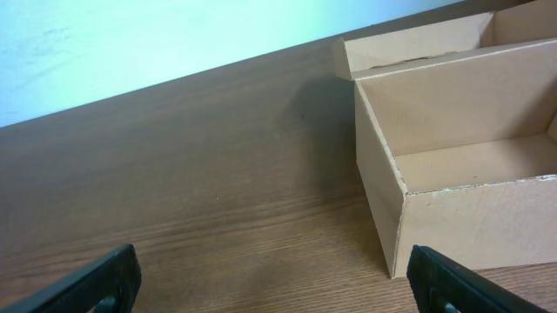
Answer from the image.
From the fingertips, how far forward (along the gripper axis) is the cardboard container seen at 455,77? 17.9 centimeters.
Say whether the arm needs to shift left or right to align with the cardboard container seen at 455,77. Right.
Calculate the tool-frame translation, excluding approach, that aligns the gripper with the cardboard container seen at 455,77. Right 15.5 centimeters, then up 3.2 centimeters.
